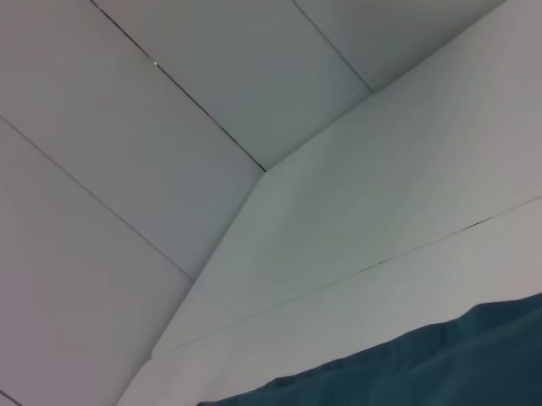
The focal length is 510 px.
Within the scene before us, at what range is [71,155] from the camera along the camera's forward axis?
3.398ft

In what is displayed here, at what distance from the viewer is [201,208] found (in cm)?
118.3

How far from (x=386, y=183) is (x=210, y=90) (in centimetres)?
65.8

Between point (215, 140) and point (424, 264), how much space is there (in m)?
0.87

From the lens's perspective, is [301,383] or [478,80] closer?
[301,383]

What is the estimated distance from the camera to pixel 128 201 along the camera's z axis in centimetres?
107.6

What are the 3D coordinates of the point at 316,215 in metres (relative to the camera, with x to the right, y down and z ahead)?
(0.065, 0.016, 0.821)

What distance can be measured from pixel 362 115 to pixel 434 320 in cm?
69.4

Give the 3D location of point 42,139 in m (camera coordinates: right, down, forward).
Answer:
(-0.455, -0.130, 1.011)

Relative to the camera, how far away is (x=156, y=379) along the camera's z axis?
853 millimetres

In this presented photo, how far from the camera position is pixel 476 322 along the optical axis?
1.249 ft

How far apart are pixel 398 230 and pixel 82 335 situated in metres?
0.64

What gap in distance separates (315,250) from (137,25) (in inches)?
29.84

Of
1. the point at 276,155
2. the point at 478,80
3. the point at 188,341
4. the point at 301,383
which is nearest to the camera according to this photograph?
the point at 301,383

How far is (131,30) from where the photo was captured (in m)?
1.19

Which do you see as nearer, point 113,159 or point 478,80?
point 478,80

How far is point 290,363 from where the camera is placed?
545 millimetres

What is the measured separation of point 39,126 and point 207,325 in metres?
0.53

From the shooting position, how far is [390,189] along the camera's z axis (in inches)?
26.65

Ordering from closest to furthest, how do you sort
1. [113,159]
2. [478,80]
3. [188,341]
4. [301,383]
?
[301,383] < [478,80] < [188,341] < [113,159]

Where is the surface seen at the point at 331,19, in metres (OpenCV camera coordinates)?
(0.110, -0.371, 1.025)

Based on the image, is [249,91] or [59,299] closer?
[59,299]

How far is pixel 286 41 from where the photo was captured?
42.87 inches
